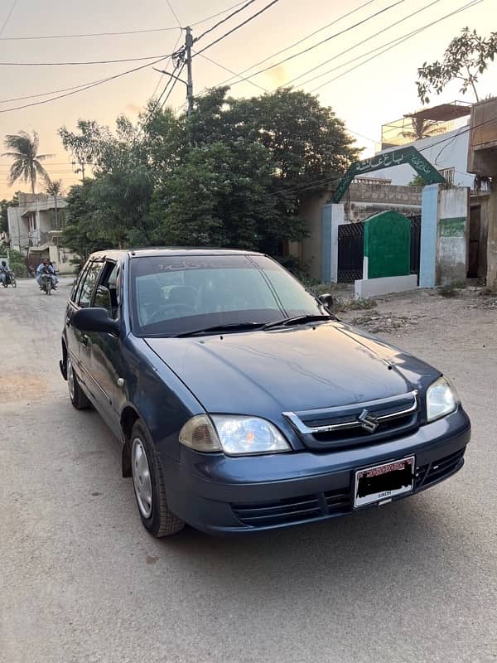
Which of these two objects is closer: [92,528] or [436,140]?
[92,528]

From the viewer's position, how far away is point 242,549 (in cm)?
281

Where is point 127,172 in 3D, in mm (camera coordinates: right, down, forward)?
(-4621, -6081, 19766)

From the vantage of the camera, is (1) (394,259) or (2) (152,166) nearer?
(1) (394,259)

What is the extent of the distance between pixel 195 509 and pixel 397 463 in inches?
38.6

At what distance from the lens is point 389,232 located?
1561 centimetres

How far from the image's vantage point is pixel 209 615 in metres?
2.31

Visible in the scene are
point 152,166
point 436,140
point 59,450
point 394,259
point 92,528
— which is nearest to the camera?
point 92,528

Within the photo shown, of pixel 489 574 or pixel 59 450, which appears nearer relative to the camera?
pixel 489 574

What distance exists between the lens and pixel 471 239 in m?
15.3

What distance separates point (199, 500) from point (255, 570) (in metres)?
0.57

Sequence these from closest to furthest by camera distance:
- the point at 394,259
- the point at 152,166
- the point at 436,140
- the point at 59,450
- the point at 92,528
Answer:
the point at 92,528, the point at 59,450, the point at 394,259, the point at 152,166, the point at 436,140

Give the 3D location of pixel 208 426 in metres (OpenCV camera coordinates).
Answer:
(-0.18, 0.43, 2.36)

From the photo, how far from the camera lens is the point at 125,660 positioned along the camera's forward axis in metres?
2.05

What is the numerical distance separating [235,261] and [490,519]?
2.50 meters

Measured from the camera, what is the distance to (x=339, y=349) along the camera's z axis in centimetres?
305

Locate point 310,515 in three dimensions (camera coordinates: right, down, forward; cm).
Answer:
(28, 84, 236)

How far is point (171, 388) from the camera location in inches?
102

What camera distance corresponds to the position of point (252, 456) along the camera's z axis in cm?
231

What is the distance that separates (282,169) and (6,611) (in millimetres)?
19225

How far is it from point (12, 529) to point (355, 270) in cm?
1682

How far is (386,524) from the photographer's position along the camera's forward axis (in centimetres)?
300

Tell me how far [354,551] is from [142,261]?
2.44m
